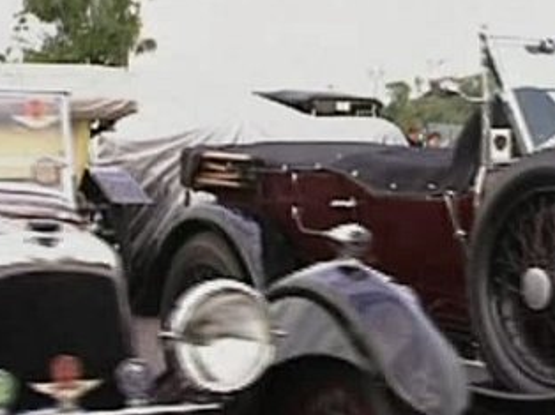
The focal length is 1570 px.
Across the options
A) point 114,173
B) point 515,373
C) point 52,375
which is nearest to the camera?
point 52,375

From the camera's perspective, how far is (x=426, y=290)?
646 cm

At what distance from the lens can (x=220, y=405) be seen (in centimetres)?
408

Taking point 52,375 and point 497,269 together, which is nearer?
point 52,375

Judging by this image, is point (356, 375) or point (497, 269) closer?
point (356, 375)

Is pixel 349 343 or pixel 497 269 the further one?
pixel 497 269

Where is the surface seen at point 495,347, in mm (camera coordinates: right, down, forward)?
(787, 503, 5647)

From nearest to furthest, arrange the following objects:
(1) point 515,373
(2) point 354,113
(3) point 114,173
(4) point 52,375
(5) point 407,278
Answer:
(4) point 52,375 < (1) point 515,373 < (5) point 407,278 < (3) point 114,173 < (2) point 354,113

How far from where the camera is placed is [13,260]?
3926mm

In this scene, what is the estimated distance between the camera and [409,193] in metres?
6.52

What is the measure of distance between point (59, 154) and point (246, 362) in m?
1.41

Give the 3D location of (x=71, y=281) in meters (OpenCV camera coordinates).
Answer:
(-0.52, 0.19, 3.99)

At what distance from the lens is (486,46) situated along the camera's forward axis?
6.61 meters

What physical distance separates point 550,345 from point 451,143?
158 centimetres

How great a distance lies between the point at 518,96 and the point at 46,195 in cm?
232

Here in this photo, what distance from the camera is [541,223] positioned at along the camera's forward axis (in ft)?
18.1

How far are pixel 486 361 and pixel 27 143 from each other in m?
1.82

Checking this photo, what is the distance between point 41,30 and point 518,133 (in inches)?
122

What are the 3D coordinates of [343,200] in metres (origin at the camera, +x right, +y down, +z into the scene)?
(0.29, -0.03, 6.85)

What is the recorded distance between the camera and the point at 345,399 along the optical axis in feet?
13.1

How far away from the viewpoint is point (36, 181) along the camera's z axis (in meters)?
5.07

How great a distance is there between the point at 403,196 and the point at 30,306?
2859 millimetres

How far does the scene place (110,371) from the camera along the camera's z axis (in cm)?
403
